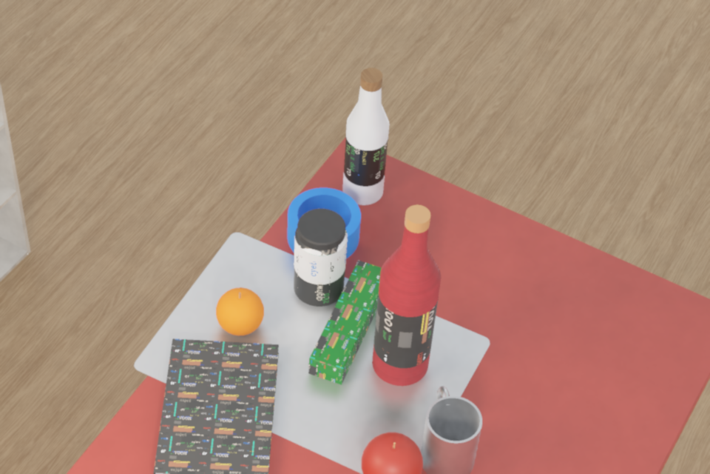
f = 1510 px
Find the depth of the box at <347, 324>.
2.02 meters
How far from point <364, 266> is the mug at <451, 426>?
0.28 meters
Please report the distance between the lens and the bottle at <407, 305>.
1.87 meters
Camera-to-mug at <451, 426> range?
1.93 meters
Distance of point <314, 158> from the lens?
3.49 meters
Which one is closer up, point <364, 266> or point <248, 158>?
point <364, 266>
